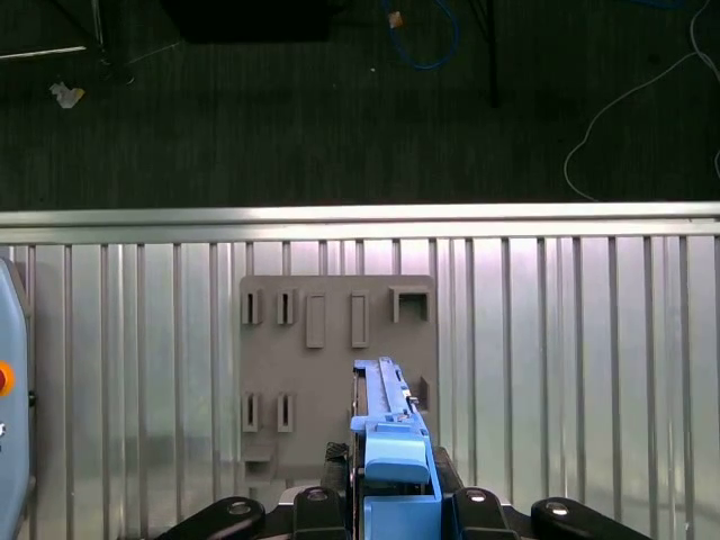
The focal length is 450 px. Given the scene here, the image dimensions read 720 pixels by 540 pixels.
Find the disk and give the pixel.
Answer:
[388,433]

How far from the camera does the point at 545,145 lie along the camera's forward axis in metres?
1.32

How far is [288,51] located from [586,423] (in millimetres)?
1258

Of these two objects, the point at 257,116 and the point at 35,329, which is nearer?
the point at 35,329

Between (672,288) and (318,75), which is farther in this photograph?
(318,75)

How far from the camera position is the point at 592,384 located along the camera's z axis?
48.7cm

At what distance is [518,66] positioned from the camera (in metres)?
1.32

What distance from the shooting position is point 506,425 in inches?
19.10

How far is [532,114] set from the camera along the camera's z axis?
132.1cm

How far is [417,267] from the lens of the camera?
48.5 cm

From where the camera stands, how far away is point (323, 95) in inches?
51.67

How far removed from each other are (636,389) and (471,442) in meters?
0.19

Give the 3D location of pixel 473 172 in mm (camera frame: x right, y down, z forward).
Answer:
(334, -305, 1317)

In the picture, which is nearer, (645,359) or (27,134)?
(645,359)

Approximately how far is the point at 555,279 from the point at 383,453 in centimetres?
43.1

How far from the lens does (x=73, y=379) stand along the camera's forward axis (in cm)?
47.8

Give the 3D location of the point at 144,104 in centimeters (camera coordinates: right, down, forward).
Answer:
(-63.8, -50.7, 130.4)

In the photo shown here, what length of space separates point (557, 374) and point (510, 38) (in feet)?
3.91

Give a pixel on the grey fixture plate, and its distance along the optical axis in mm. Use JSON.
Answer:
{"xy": [333, 336], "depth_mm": 471}
